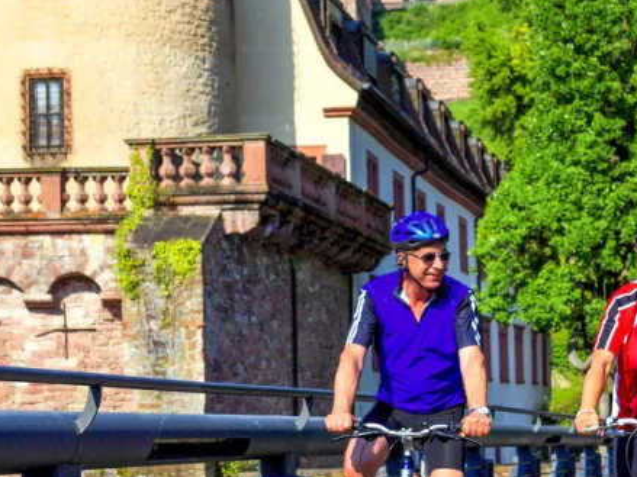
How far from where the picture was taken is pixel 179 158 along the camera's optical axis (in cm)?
3072

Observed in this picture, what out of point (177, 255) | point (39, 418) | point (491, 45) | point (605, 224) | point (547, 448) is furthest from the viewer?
point (491, 45)

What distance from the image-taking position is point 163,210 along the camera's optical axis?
1197 inches

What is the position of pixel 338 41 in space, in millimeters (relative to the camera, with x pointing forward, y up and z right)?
(40518, 3937, 405)

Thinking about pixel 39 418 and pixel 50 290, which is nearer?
pixel 39 418

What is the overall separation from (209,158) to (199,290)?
2.46m

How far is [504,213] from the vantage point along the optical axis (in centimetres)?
4015

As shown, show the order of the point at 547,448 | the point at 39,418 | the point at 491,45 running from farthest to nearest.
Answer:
1. the point at 491,45
2. the point at 547,448
3. the point at 39,418

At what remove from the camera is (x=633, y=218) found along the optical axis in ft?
125

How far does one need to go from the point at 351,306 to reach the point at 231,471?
12.2 meters

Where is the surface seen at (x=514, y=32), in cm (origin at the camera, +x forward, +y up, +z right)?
(5052, 513, 488)

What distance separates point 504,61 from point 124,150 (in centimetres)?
1695

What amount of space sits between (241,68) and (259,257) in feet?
25.1

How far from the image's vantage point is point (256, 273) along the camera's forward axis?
3159 cm

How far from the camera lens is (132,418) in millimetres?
7380

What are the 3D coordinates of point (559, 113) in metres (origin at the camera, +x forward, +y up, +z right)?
(38.83, 2.39, 4.61)

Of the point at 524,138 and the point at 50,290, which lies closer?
the point at 50,290

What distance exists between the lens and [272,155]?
31175 mm

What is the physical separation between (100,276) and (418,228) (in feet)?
73.9

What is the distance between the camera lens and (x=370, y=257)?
38.5m

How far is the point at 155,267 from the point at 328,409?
5095 millimetres

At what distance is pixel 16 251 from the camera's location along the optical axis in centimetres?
3084
